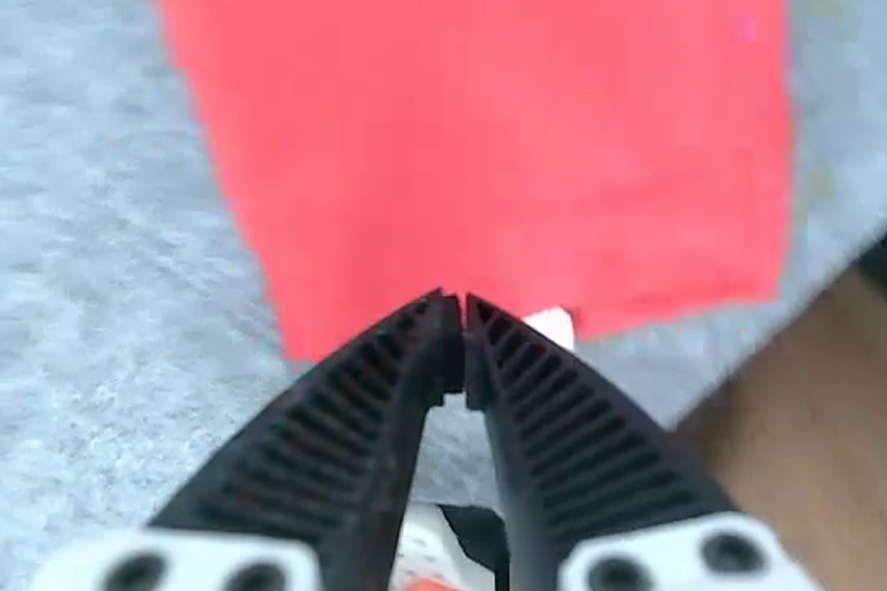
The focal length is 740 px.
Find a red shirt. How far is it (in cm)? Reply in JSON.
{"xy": [490, 77], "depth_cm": 22.6}
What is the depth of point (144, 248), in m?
0.246
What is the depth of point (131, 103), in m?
0.229
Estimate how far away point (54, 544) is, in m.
0.290
